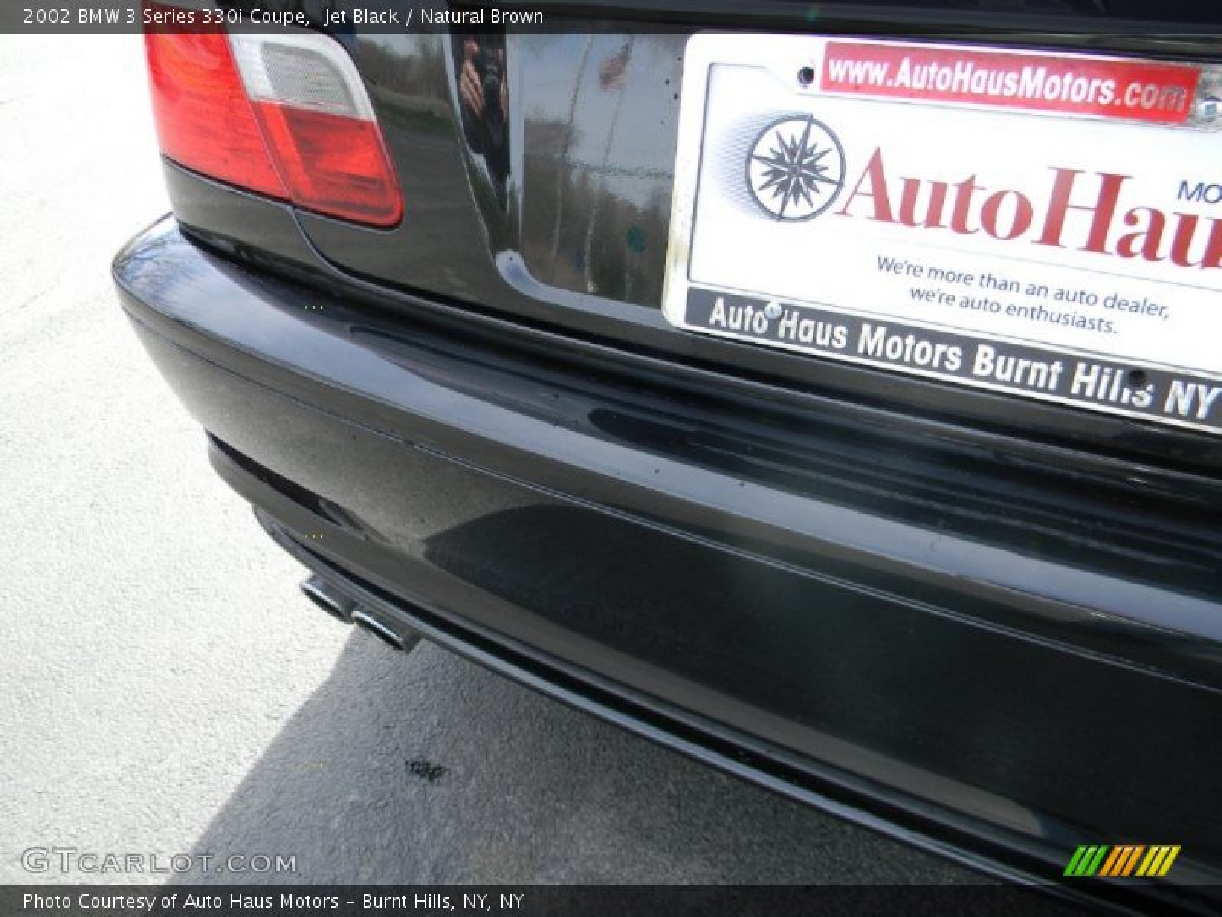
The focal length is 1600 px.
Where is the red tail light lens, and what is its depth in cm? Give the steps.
Pixel: (274, 119)
Endpoints: (145, 46), (399, 193)
Size in the image = sqrt((399 - 145)^2 + (193 - 46)^2) = 293 px
True size ≈ 30.3 cm
Depth = focal length * true size / size in the image = 1600 * 30.3 / 293 = 165.5 cm
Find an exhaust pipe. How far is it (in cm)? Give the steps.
Pixel: (356, 613)
Endpoints: (301, 583), (414, 645)
Size in the image = sqrt((414 - 301)^2 + (645 - 583)^2) = 129 px
True size ≈ 15.3 cm
Depth = focal length * true size / size in the image = 1600 * 15.3 / 129 = 189.8 cm
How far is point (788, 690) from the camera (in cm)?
150.3
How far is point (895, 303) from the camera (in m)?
1.402
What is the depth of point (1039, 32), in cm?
129.6
